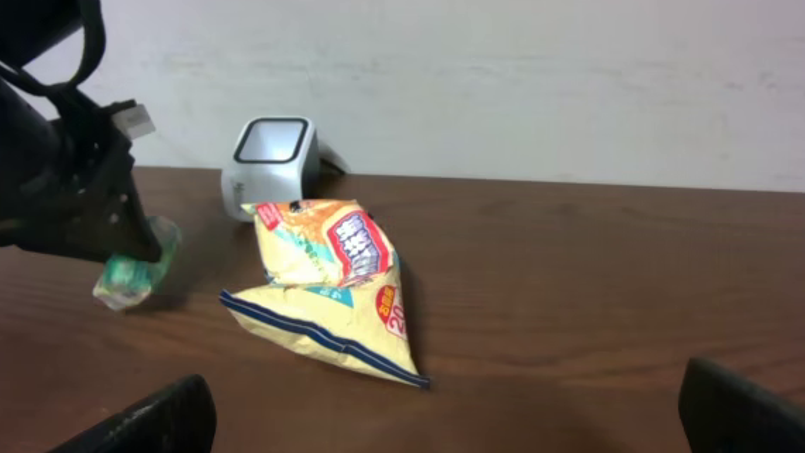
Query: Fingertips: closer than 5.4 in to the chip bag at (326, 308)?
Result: No
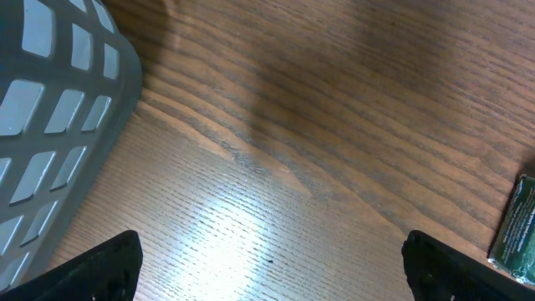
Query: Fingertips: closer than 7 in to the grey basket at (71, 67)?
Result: Yes
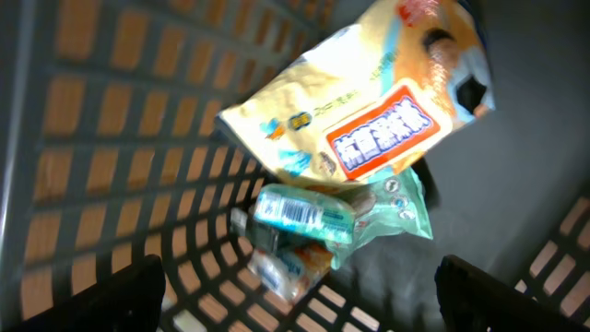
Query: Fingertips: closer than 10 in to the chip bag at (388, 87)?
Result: Yes
